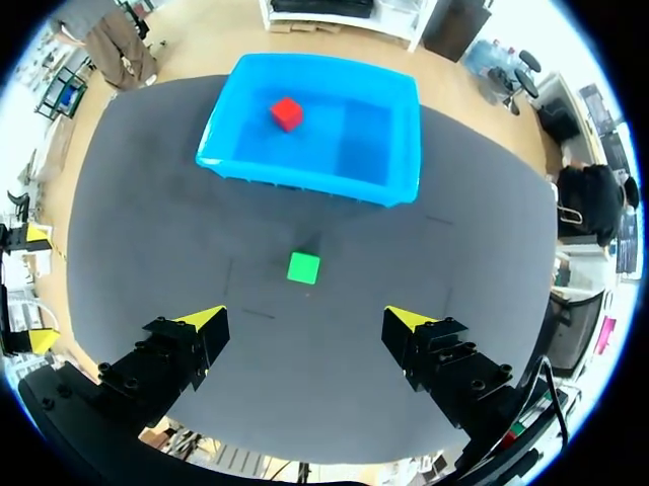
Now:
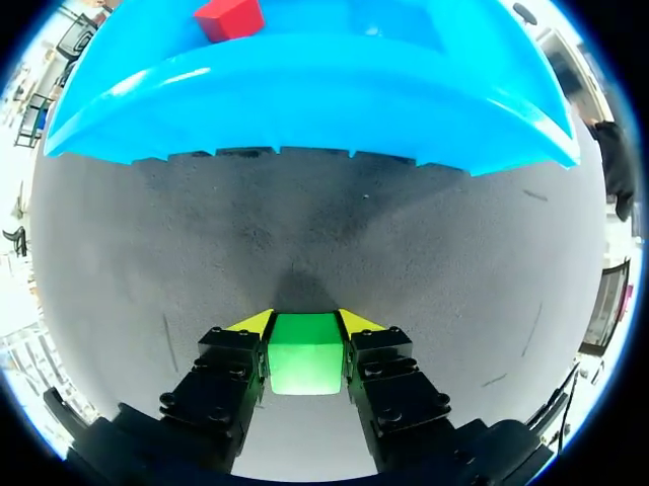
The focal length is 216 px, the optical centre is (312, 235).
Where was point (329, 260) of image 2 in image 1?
[317, 235]
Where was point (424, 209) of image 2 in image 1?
[359, 219]
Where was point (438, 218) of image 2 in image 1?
[366, 224]
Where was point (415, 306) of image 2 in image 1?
[353, 261]
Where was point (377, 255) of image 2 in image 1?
[337, 236]
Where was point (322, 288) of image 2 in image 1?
[313, 246]
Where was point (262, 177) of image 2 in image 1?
[294, 199]
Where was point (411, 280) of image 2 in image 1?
[351, 249]
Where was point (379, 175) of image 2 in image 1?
[341, 204]
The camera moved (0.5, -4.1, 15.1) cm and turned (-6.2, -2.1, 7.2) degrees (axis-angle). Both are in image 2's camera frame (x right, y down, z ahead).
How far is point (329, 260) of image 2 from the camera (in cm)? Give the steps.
In image 1: (317, 235)
Lens distortion: small
Without the rotation = (317, 235) rotated by (6.2, 2.1, -7.2) degrees = (323, 210)
Shift in y = 210 - 260 = -50 px
Pixels from centre = 210 - 235 = -25 px
Depth = (focal length × move down - pixels from centre × move ahead) / shift = (216 × (-4.1) - (-25) × 15.1) / (-50) = (-885.6 - (-377.5)) / (-50) = -508.1 / (-50) = 10.2 cm
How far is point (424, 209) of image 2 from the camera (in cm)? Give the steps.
In image 1: (359, 219)
Lens distortion: too large to triangulate
Depth by eye ≈ 9.7 cm
